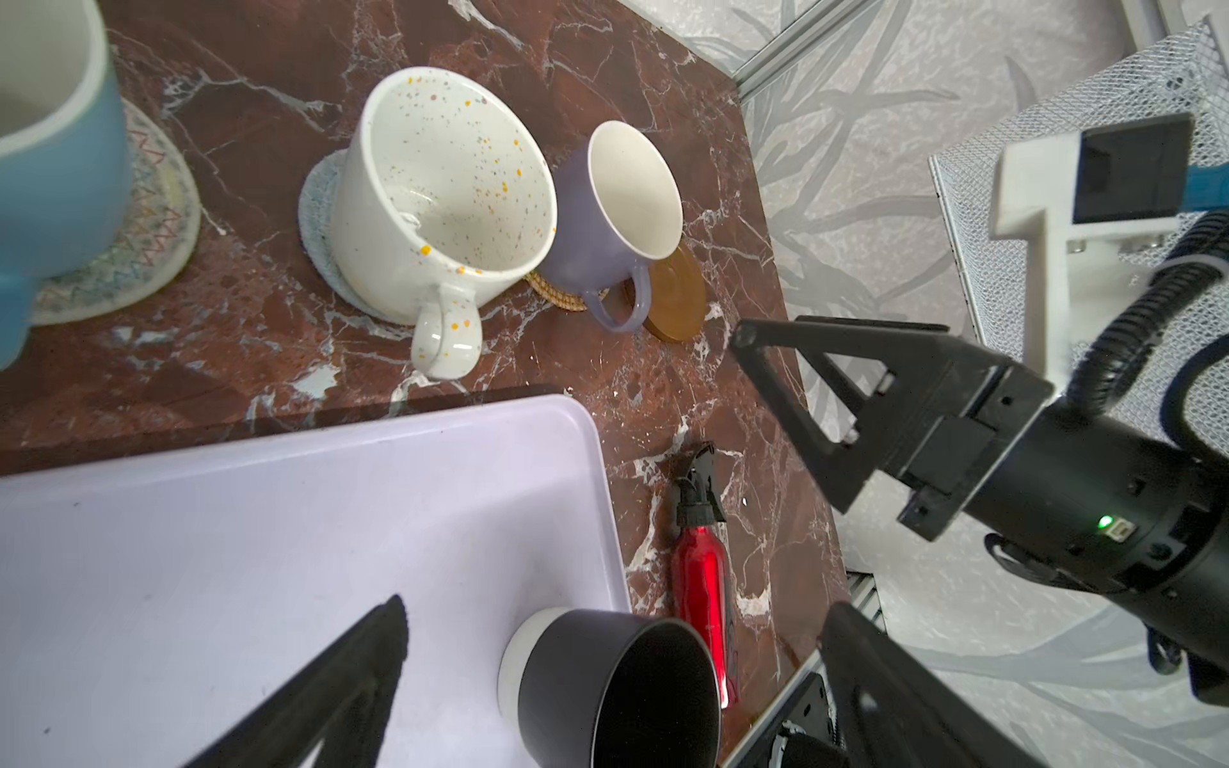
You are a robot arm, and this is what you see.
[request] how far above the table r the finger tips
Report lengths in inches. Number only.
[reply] 7.4
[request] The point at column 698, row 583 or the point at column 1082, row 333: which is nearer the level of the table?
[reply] point at column 698, row 583
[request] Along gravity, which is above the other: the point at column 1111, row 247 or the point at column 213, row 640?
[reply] point at column 1111, row 247
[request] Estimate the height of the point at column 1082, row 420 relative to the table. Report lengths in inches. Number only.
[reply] 10.3
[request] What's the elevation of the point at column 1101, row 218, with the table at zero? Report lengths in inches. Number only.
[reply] 10.9
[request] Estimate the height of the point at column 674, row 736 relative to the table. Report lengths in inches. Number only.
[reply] 3.3
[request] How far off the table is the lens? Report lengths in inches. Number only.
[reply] 10.5
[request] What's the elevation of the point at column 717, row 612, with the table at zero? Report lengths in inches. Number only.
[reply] 1.7
